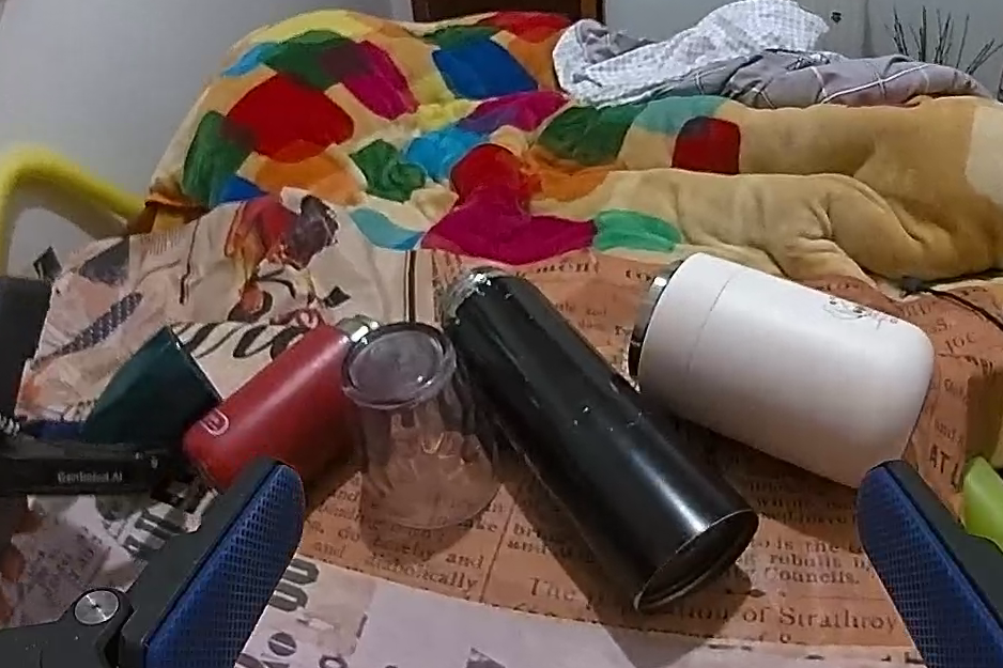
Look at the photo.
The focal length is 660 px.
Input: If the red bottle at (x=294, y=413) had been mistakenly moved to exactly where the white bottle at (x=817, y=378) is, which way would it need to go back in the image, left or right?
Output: Left.
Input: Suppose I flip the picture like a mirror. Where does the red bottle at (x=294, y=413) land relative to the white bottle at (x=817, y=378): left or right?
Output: Right.
